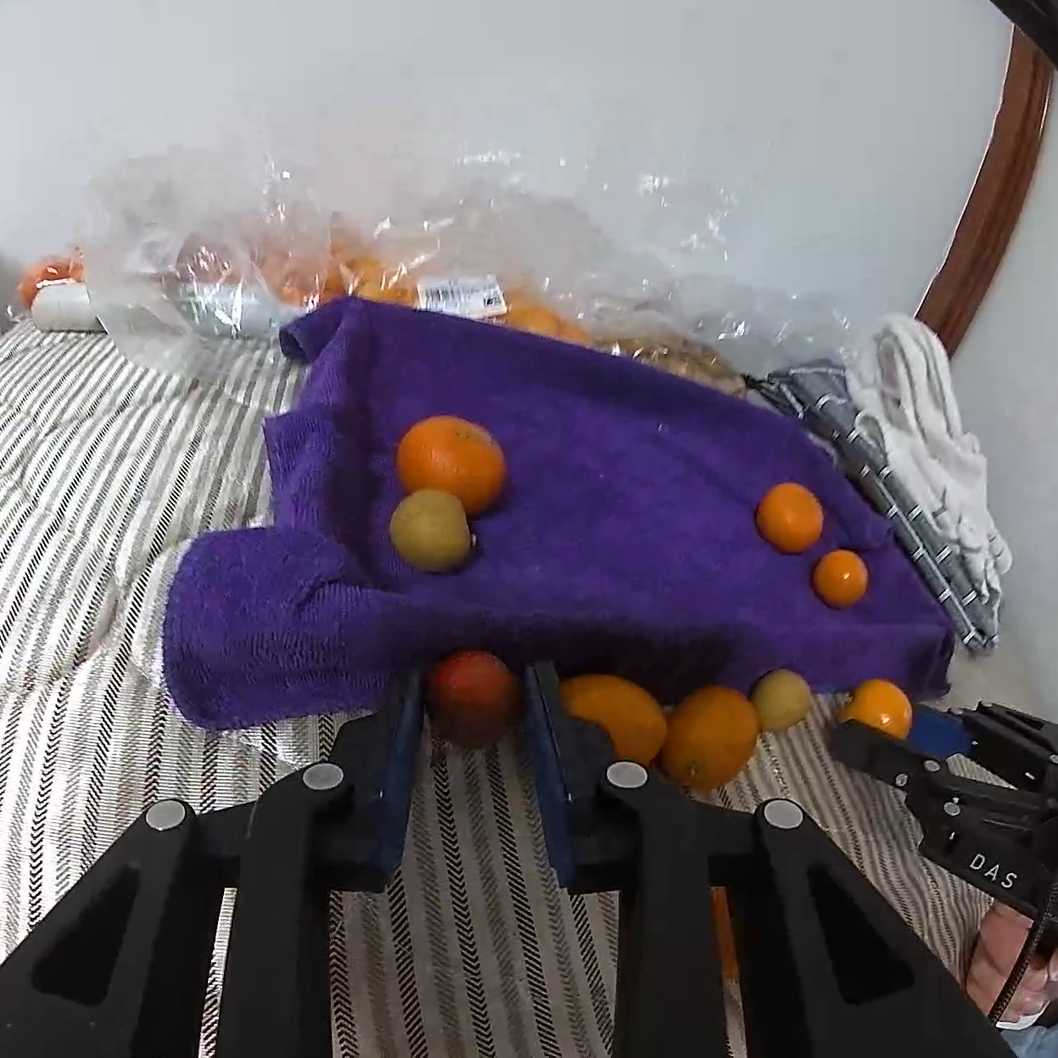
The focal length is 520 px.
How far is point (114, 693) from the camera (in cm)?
11.8
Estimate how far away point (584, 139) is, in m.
0.323
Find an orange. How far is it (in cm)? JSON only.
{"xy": [449, 455], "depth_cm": 18.4}
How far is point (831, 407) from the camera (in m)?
0.372
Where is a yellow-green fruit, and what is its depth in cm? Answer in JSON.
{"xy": [430, 534], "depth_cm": 16.5}
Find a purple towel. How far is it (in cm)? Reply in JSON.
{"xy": [624, 554], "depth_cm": 21.7}
